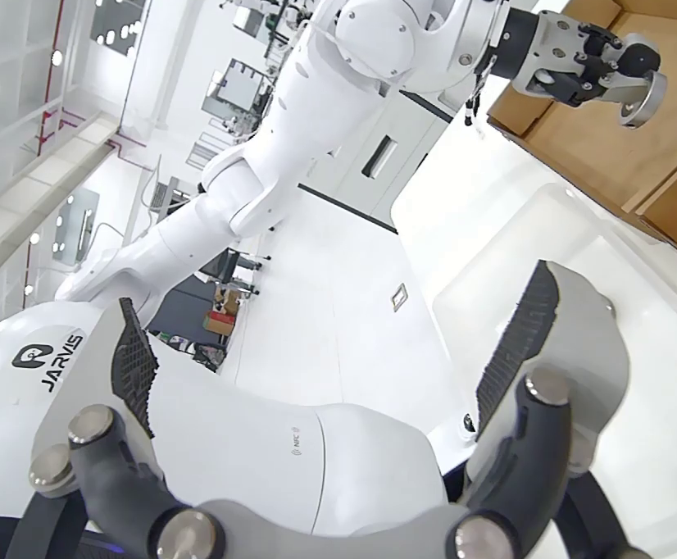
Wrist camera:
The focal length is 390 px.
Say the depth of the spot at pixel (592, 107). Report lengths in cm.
49.5cm
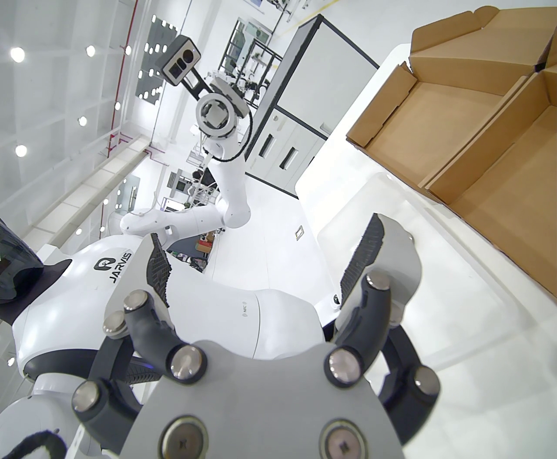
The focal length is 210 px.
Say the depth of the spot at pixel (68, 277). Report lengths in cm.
36.6cm
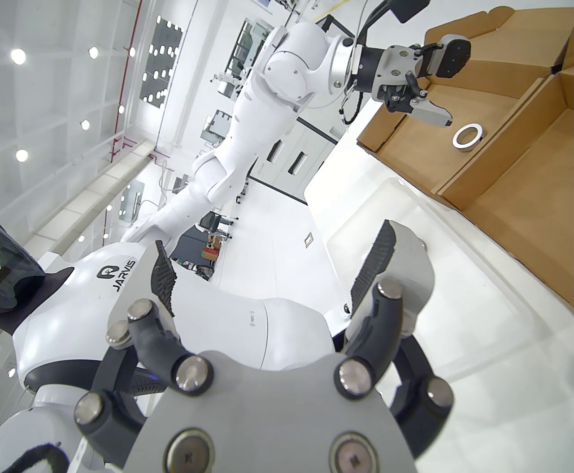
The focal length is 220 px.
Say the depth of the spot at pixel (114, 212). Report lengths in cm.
596.4cm
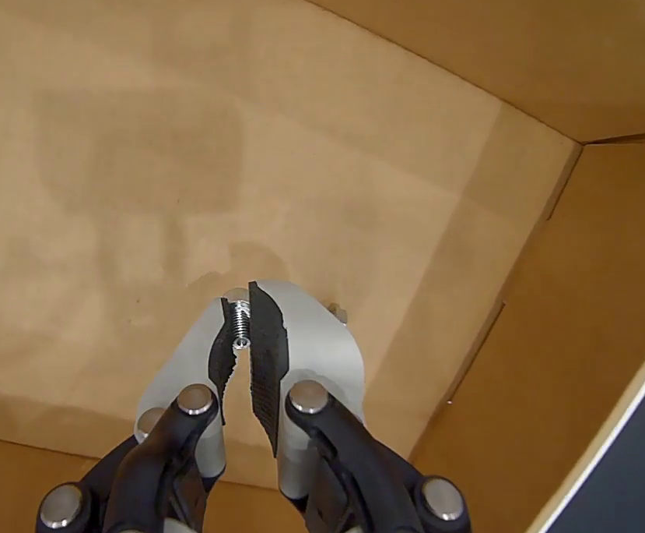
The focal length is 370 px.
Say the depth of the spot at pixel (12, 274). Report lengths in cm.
12.6cm
